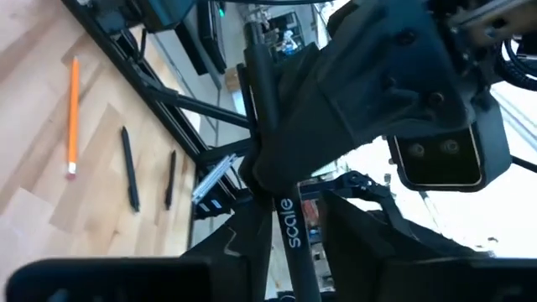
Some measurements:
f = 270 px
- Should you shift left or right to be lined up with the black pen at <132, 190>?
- Left.
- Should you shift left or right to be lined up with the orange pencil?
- Left.
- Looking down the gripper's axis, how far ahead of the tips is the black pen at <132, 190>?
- 11.2 in.
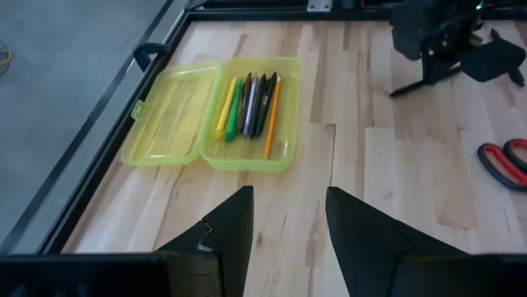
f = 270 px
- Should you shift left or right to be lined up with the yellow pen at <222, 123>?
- Left.
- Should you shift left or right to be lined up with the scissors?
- Right.
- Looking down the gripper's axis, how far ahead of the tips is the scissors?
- 9.1 in.
